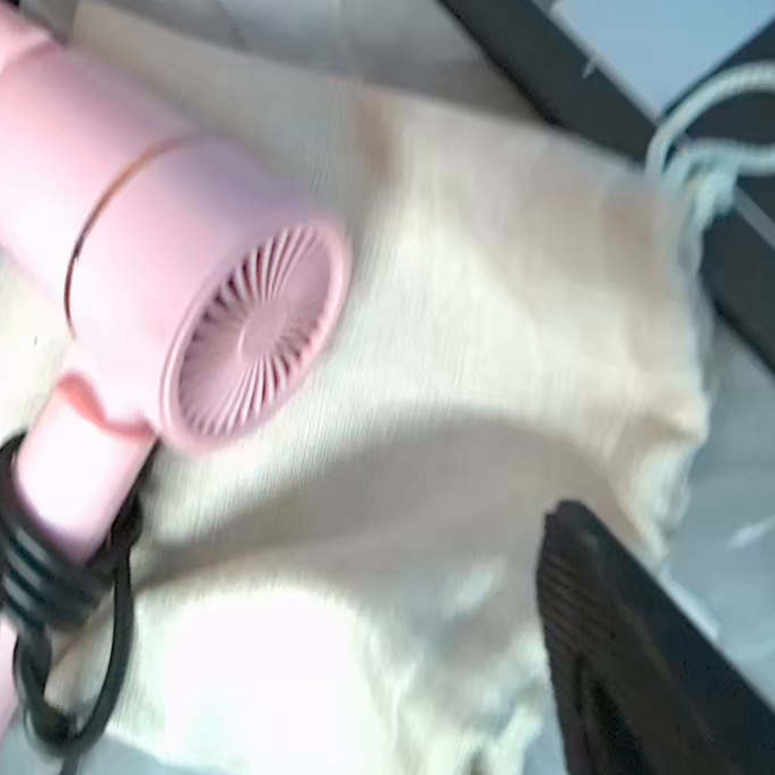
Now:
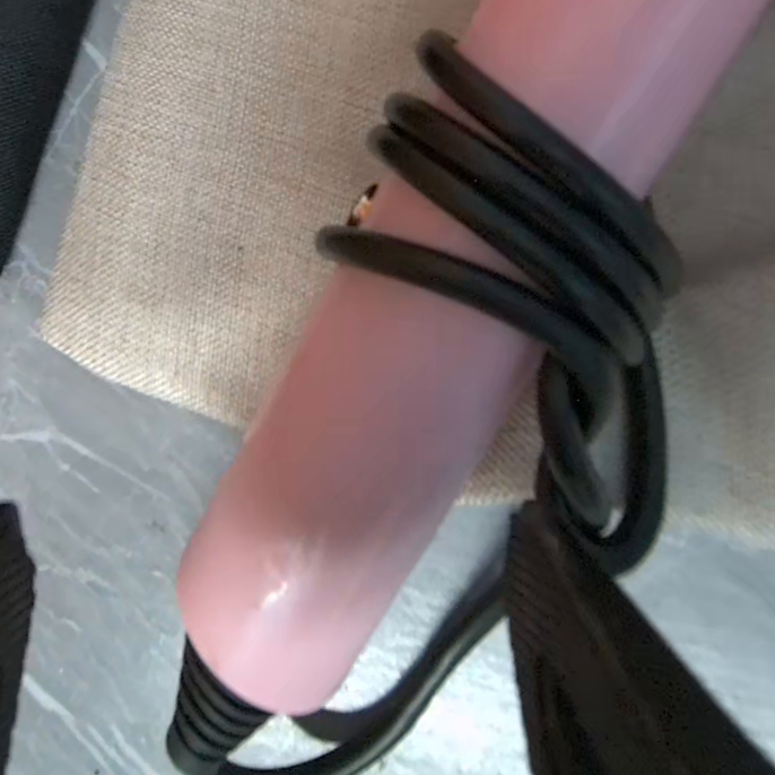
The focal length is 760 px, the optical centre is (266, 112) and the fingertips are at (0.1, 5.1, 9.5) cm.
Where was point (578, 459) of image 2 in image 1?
[35, 690]
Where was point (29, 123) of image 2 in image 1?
out of view
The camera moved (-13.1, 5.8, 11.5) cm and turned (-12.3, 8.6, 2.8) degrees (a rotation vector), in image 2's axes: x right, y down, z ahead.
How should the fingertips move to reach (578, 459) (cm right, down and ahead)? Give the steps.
Same point in image 1: (35, 690)
Lens distortion: small
Without the rotation = (35, 690) rotated by (12.3, -8.6, -2.8) degrees = (-34, 499)
Parallax in x = -34 - 578 = -612 px
Pixels from centre = -34 - 266 = -300 px
Depth = (focal length * move right - pixels from centre * move ahead) / parallax = (760 * (-13.1) - (-300) * 11.5) / (-612) = (-9956 - (-3450)) / (-612) = -6506 / (-612) = 10.6 cm
Right of the camera ≈ 4.4 cm
Down from the camera ≈ 4.5 cm
Offset = (right, down, depth) - fingertips = (4.4, 4.5, 10.6) - (0.1, 5.1, 9.5) = (4.3, -0.6, 1.1) cm
Between the fingers? maybe
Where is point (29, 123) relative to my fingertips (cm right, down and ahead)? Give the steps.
Same point in image 1: out of view, so can't triangulate
Estimated depth ≈ 17.4 cm
Right of the camera = (x - centre x) * depth / focal length = (29 - 266) * 17.4 / 760 = -5.4 cm
Down from the camera = (y - centre y) * depth / focal length = (123 - 112) * 17.4 / 760 = 0.3 cm
Offset = (right, down, depth) - fingertips = (-5.4, 0.3, 17.4) - (0.1, 5.1, 9.5) = (-5.5, -4.8, 7.9) cm
Between the fingers? no
